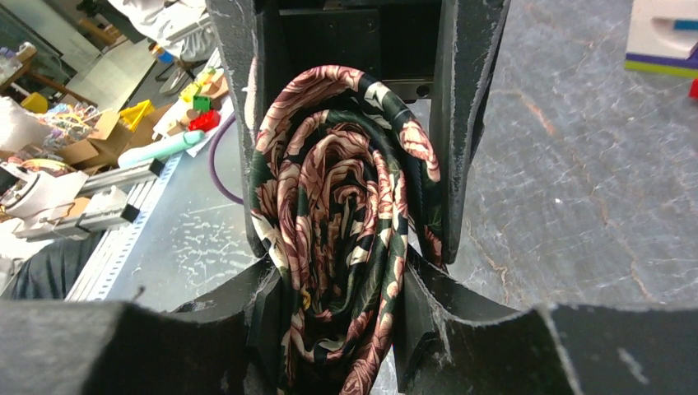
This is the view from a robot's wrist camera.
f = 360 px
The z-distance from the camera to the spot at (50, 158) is 2.567 m.
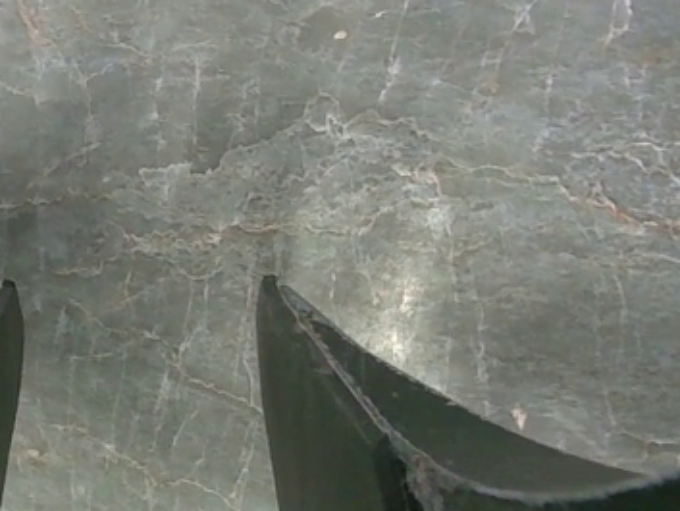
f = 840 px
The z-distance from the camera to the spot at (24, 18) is 0.287 m.
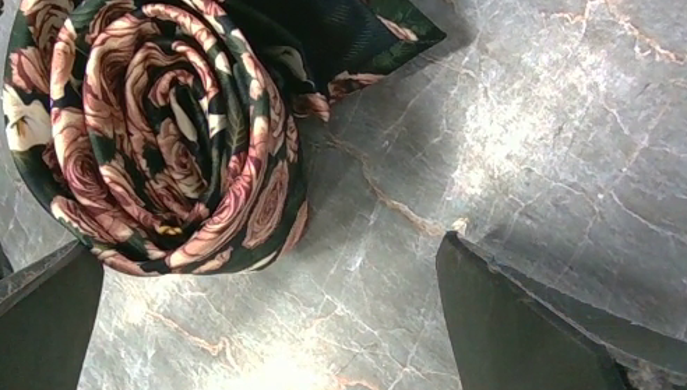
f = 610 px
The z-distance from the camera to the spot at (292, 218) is 0.171 m.
